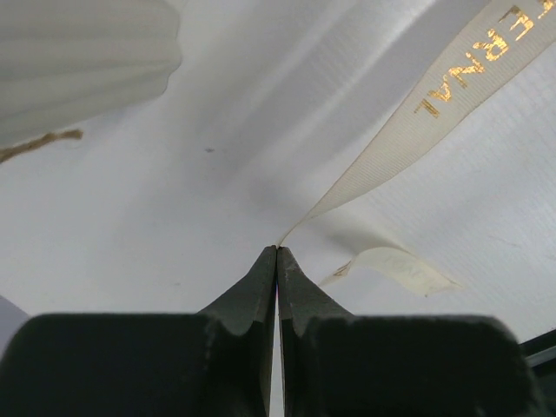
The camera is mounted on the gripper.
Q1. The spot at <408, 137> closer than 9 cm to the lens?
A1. No.

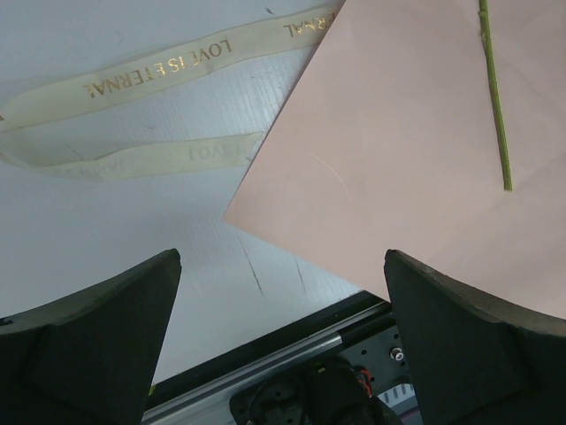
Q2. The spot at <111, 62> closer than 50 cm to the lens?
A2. Yes.

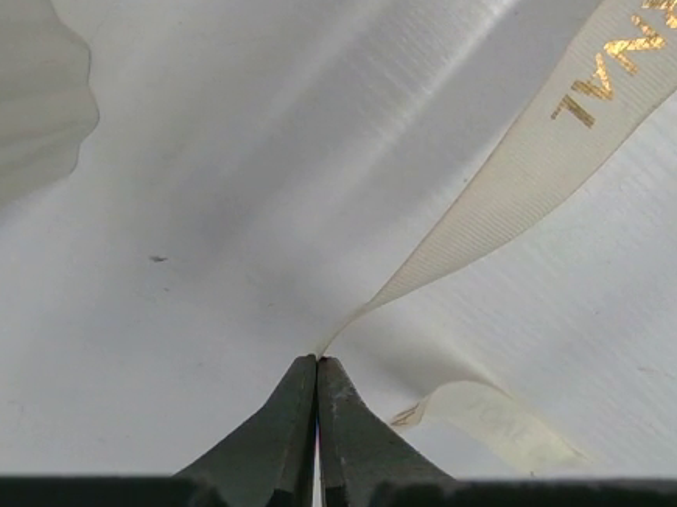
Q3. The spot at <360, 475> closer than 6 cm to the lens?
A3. No.

